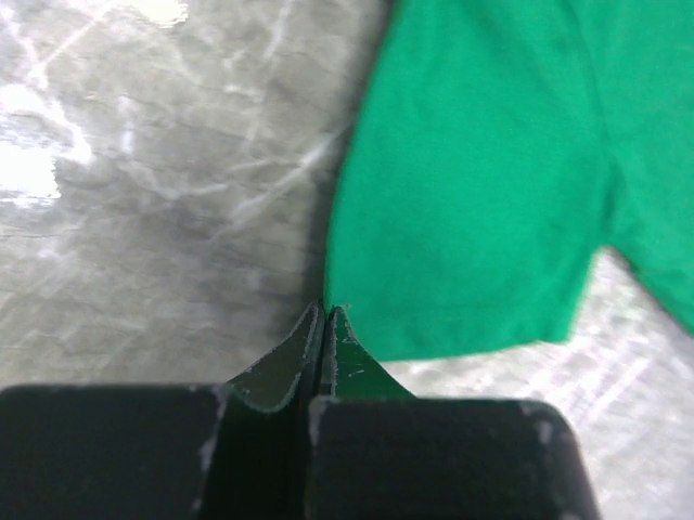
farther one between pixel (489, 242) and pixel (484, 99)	pixel (489, 242)
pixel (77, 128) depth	11.1 cm
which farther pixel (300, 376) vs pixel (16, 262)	pixel (16, 262)
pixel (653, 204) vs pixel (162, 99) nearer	pixel (162, 99)
